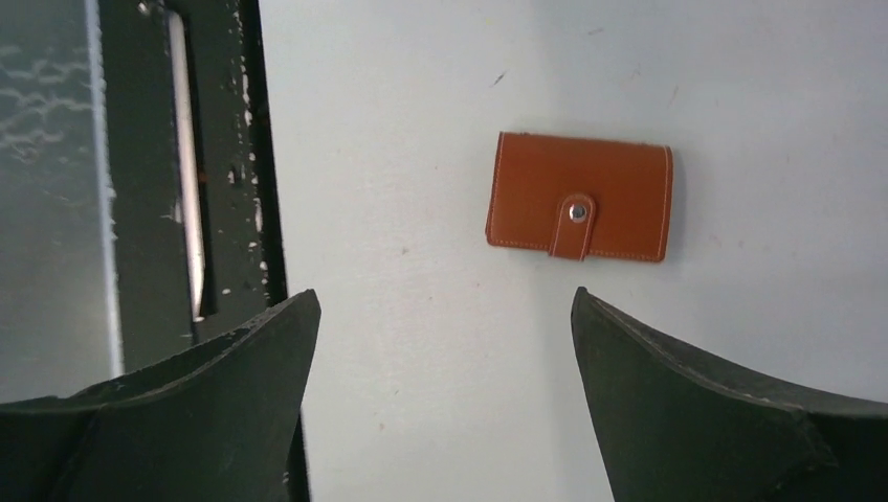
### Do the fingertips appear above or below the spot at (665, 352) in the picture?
above

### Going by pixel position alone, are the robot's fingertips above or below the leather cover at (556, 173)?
below

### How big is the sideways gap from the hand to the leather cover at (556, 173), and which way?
right by 6.7 centimeters

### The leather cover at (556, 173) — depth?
about 26.9 centimeters

